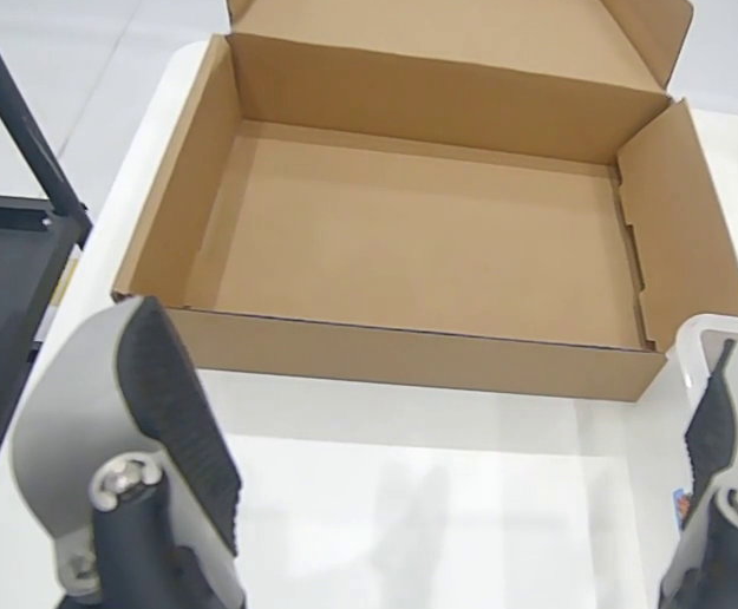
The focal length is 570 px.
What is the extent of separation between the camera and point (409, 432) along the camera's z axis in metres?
0.31

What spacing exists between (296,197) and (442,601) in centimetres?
26.6

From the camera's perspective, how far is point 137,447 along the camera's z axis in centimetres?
8.5

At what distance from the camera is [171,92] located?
439 mm

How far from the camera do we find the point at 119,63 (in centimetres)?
126.3

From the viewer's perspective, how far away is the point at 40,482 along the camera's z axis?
85mm

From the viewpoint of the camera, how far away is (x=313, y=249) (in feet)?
1.22

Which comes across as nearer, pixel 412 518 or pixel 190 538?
pixel 190 538

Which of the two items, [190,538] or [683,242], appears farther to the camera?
[683,242]

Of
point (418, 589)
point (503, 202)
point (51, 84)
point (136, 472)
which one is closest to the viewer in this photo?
point (136, 472)

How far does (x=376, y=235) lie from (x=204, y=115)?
128mm

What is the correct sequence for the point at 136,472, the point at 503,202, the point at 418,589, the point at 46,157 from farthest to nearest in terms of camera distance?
the point at 46,157, the point at 503,202, the point at 418,589, the point at 136,472

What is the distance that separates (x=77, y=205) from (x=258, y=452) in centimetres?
41.6

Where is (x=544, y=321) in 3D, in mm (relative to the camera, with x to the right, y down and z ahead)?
(113, 11, 354)

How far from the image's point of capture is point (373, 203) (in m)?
0.40

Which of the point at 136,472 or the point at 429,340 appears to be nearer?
the point at 136,472

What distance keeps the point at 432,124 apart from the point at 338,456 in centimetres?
24.8

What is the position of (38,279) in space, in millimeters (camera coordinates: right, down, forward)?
(-322, -25, 570)

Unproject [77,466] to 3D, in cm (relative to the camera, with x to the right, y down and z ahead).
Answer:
(-4.3, 2.4, 8.4)

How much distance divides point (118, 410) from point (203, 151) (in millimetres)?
298

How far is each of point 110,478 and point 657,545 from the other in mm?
284

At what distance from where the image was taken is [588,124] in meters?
0.40

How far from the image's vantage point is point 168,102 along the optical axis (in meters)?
0.43
